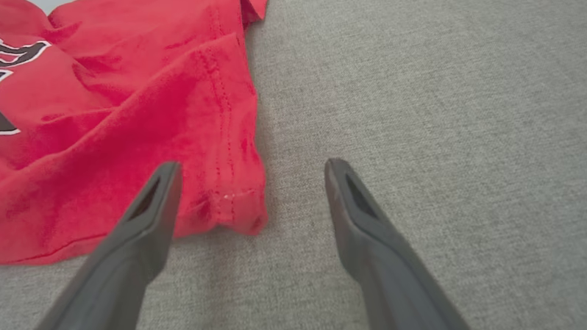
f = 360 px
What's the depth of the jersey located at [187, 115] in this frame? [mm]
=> 160 millimetres
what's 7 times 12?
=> it's 84
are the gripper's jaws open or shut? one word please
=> open
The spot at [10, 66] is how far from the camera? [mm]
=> 199 millimetres
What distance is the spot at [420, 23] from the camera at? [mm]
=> 209 millimetres
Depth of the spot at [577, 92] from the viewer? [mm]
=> 159 millimetres
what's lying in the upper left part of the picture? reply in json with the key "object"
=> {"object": "red shirt"}
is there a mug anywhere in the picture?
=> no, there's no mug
